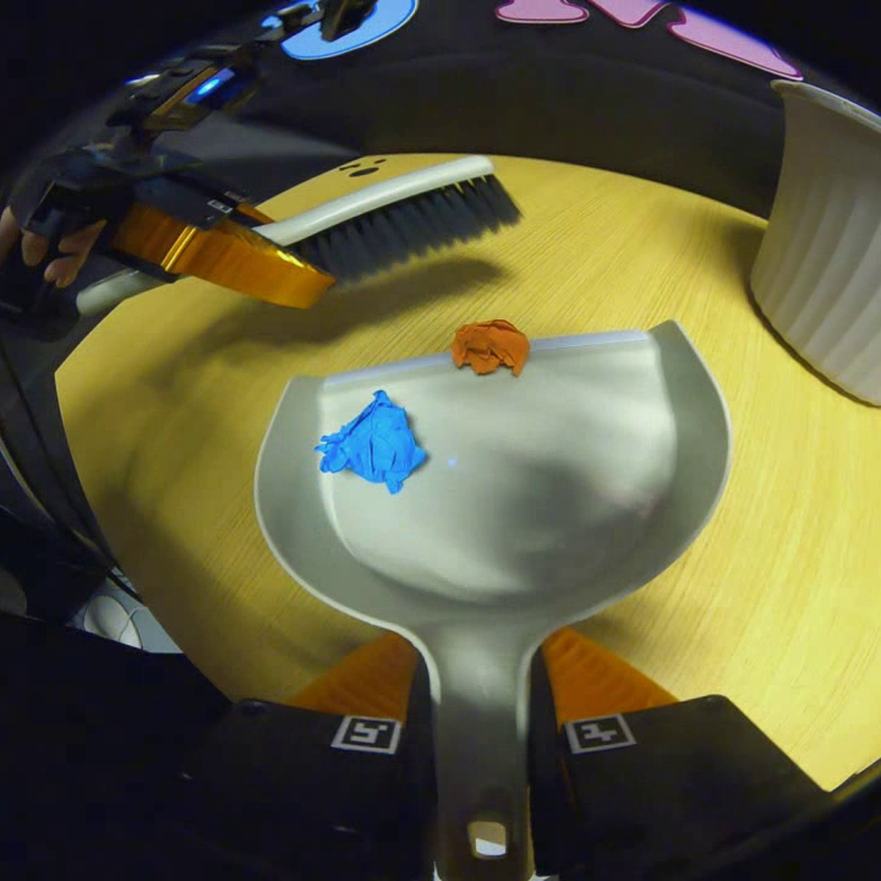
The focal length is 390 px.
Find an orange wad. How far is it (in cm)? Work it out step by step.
Location: (490, 345)
Edge pixels: (450, 346), (529, 348)
Apparent span = √((529 - 450)² + (348 - 346)²) = 79 px
True span ≈ 3.7 cm
Distance from the camera = focal length × true span / apparent span = 390 × 3.7 / 79 = 18.3 cm
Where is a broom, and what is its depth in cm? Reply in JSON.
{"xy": [398, 220], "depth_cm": 18.0}
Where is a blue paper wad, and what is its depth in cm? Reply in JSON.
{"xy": [373, 443], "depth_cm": 17.2}
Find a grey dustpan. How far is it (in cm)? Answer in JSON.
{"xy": [526, 490], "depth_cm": 15.7}
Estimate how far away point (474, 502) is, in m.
0.158
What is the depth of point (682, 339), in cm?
14.4
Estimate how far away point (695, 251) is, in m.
0.270
